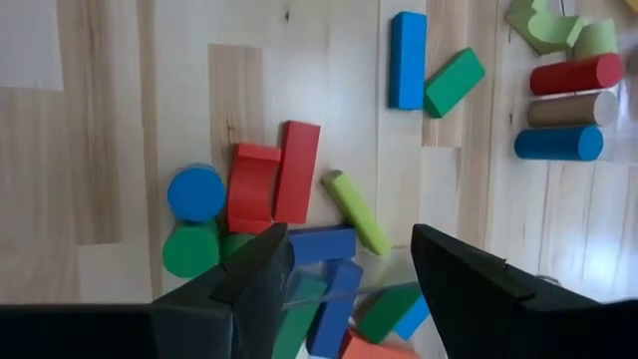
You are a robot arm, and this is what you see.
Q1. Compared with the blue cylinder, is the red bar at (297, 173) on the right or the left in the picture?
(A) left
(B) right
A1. (B) right

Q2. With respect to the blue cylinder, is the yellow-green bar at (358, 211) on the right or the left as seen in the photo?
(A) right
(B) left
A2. (A) right

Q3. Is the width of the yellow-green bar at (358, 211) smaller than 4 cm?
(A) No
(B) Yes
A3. (B) Yes

